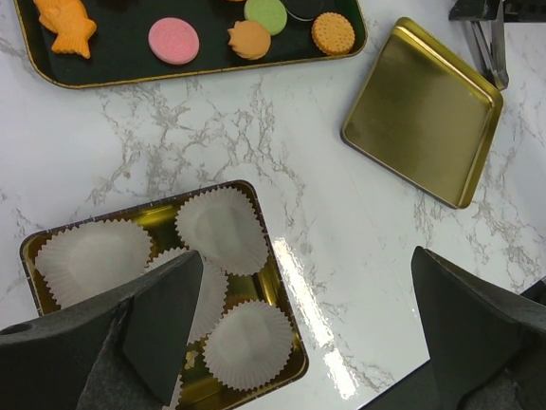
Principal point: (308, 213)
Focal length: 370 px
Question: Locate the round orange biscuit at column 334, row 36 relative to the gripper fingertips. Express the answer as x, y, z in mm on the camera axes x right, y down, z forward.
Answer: 29, -207, 245

